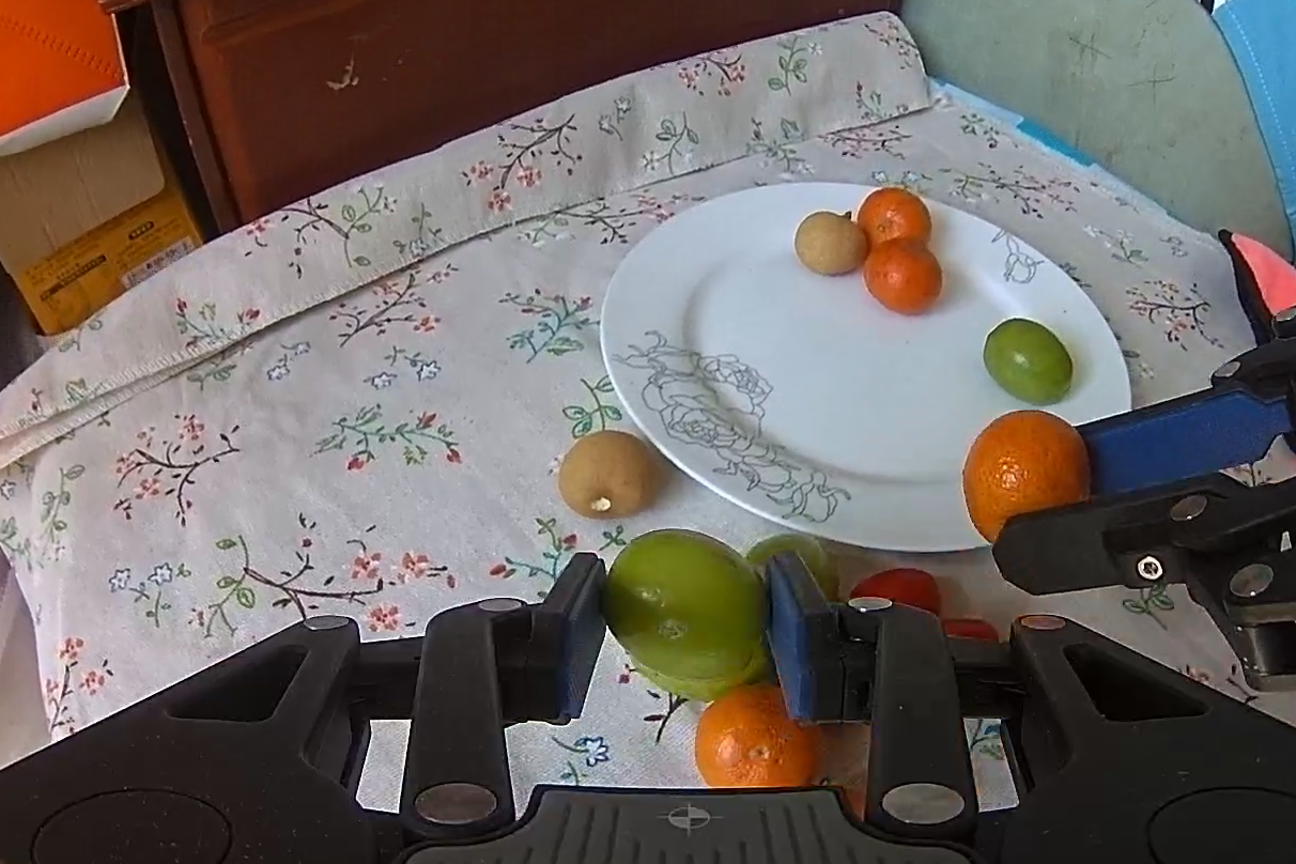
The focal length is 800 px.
To slide the green fruit at [1026, 356] to the horizontal centre of the photo, which way should it move, right or left?
A) right
B) left
Answer:
B) left
To get the green fruit at [1026, 356] more centred, should the arm rotate the camera a bit left?
A) yes
B) no
Answer:
B) no
